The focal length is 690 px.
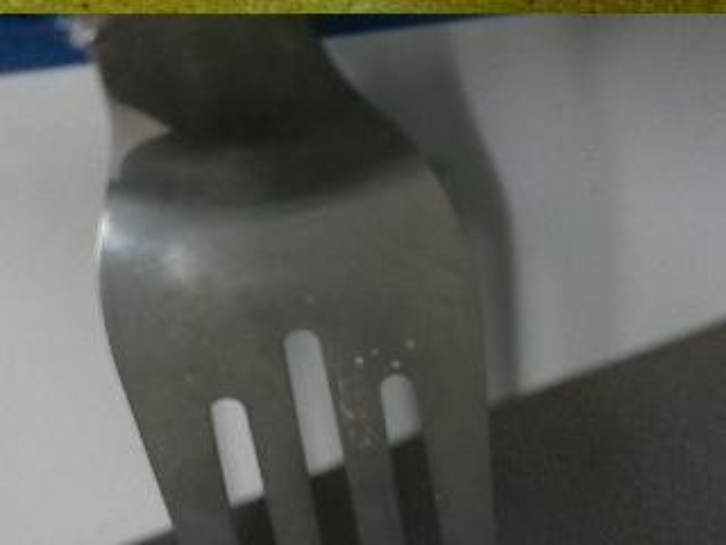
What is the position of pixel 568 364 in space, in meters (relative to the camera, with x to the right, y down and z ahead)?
(0.031, 0.015, 0.110)

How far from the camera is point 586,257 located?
10.1 cm

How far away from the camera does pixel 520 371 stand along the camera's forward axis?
111 mm

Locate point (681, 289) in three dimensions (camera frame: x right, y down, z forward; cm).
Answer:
(4.6, 0.3, 10.4)

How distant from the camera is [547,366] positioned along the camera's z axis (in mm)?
111

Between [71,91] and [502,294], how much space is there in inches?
2.50

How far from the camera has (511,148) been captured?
0.093 meters

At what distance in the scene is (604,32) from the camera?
0.282 ft

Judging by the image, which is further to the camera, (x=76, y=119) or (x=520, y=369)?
(x=520, y=369)

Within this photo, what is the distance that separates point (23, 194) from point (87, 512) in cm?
6.1

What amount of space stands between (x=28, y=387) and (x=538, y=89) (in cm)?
8.9

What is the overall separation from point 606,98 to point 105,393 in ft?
0.284

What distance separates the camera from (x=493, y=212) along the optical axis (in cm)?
9.7

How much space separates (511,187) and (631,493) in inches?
8.20

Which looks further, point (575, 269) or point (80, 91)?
point (575, 269)

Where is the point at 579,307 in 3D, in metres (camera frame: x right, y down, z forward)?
(0.031, 0.006, 0.105)

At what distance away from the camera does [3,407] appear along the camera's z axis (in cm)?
11.2

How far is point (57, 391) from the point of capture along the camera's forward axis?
11.1 centimetres

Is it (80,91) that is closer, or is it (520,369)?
(80,91)

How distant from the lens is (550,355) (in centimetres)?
10.9

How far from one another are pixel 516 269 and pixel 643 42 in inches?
1.35
